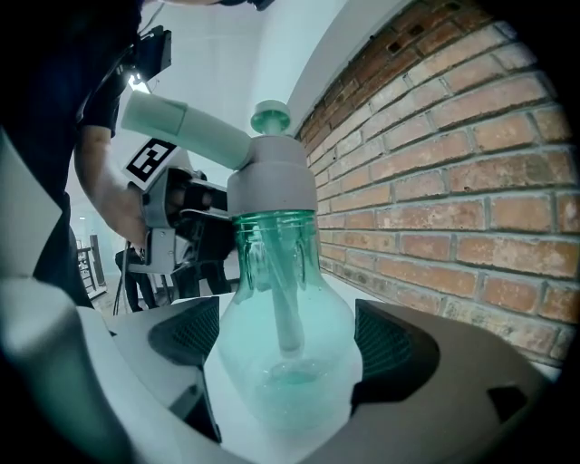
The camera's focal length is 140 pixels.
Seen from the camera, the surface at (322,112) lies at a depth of 42.7 cm.
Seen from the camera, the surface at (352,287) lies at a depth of 40.2 cm.
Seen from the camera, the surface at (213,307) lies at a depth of 7.1 cm.
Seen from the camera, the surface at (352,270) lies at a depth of 40.6 cm.
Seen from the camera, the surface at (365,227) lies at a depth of 34.7 cm.
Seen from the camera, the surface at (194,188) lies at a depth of 11.7 cm.
